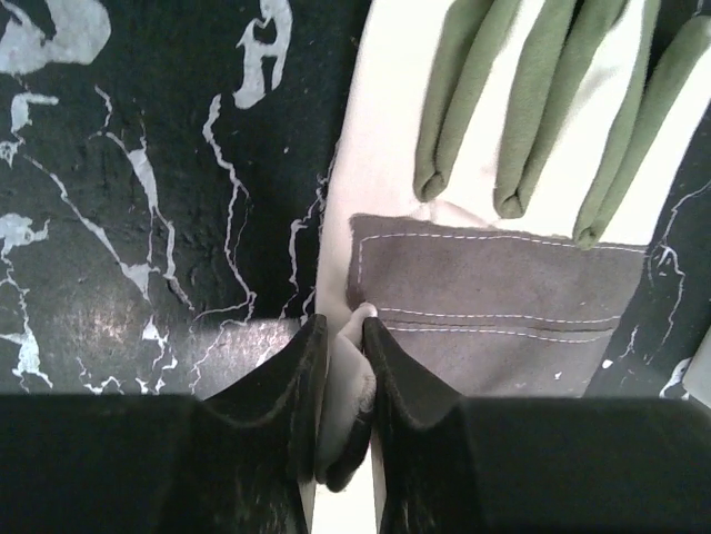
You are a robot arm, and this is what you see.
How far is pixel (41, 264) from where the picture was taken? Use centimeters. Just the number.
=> 12.6
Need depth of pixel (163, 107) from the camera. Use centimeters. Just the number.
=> 12.1
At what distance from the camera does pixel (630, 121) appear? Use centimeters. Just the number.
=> 14.7
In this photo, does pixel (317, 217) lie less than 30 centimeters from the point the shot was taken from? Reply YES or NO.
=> YES
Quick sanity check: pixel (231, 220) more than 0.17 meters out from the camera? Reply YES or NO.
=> NO
